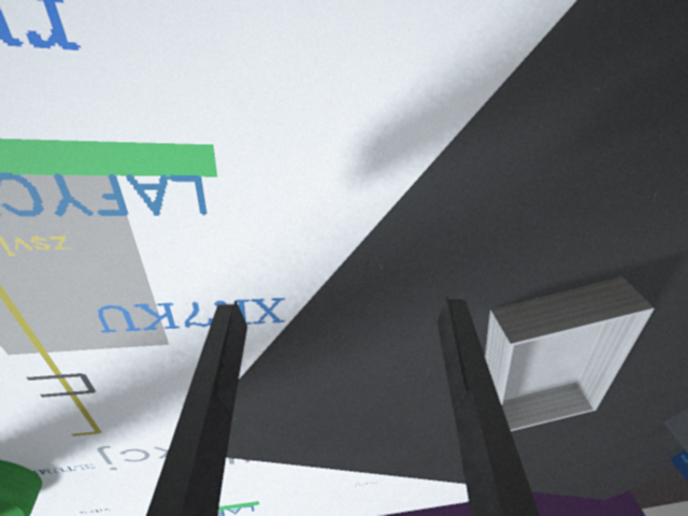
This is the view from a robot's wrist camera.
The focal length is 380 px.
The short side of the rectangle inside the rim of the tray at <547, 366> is 74 mm.
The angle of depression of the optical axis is 48 deg.
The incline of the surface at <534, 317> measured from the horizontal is 90 deg.
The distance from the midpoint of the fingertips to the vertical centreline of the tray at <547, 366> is 190 mm.
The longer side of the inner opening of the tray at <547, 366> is 118 mm.
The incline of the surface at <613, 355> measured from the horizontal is 90 deg.
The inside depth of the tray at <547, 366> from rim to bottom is 22 mm.
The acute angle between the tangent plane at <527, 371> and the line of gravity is 90 deg.
